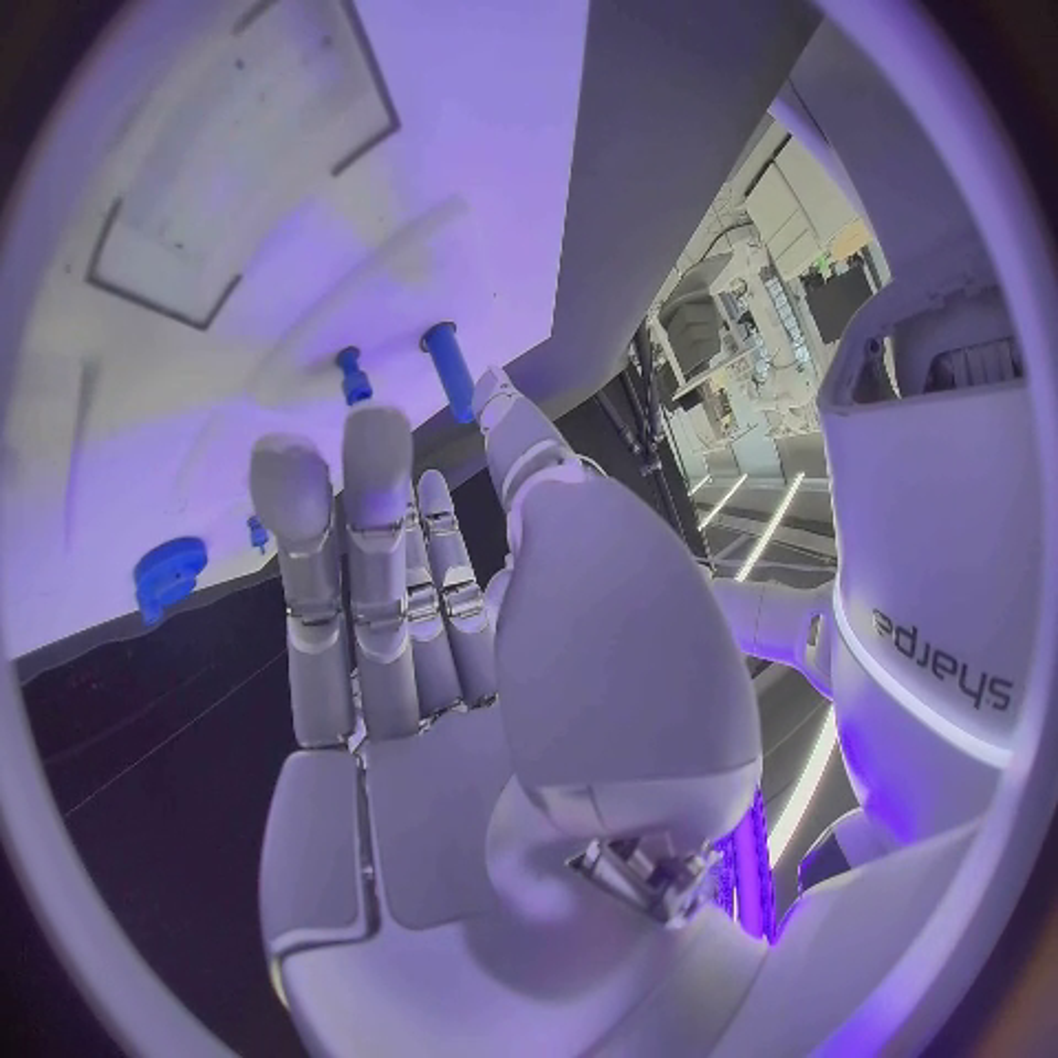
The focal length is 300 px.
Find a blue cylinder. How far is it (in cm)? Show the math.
Pixel: (441, 347)
Opposite edges: (434, 325), (465, 421)
Span in pixels = √((465 - 434)² + (421 - 325)²) = 101 px
Physical span ≈ 4.9 cm
Depth = focal length × physical span / span in pixels = 300 × 4.9 / 101 = 14.6 cm
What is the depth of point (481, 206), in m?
0.093
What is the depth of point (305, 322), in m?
0.087
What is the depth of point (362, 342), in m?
0.118
